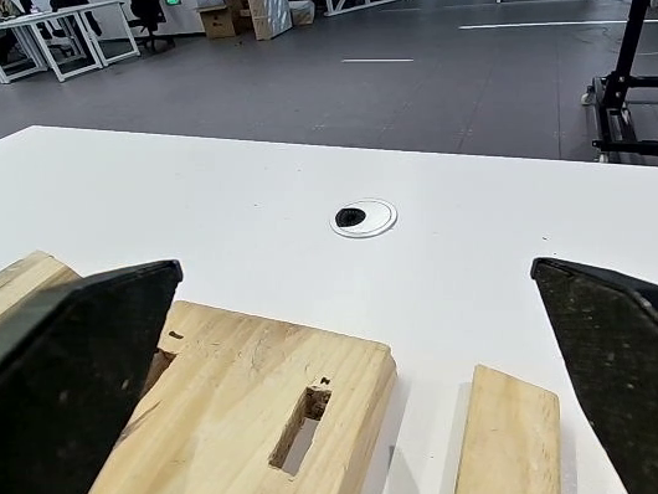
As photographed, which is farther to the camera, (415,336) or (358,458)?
(415,336)

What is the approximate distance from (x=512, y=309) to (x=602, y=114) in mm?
2042

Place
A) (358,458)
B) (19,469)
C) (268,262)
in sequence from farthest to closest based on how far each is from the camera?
(268,262) > (358,458) > (19,469)

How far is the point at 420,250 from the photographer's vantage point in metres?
0.281

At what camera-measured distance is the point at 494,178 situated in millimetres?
341

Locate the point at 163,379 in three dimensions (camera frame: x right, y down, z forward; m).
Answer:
(-0.083, 0.067, 0.194)

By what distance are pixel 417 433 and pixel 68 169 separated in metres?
0.556

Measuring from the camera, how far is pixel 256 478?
5.86 inches

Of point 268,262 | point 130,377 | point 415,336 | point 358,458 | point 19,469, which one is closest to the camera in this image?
point 19,469

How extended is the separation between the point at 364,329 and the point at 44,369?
18.9 centimetres

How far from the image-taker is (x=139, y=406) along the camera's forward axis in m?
0.184

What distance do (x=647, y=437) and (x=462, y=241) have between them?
0.229 metres

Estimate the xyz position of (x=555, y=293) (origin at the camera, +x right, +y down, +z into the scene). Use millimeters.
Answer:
(51, 10, 83)

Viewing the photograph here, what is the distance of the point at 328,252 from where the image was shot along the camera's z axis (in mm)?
298

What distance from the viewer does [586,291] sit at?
0.071 m

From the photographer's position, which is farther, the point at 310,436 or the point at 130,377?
the point at 310,436

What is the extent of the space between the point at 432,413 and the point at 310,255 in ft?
0.502

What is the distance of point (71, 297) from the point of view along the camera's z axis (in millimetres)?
62

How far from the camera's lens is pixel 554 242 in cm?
26.4

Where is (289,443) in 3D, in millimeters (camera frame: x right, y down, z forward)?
(-17, 85, 163)

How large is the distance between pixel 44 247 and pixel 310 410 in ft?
1.117

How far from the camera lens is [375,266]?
10.86 inches
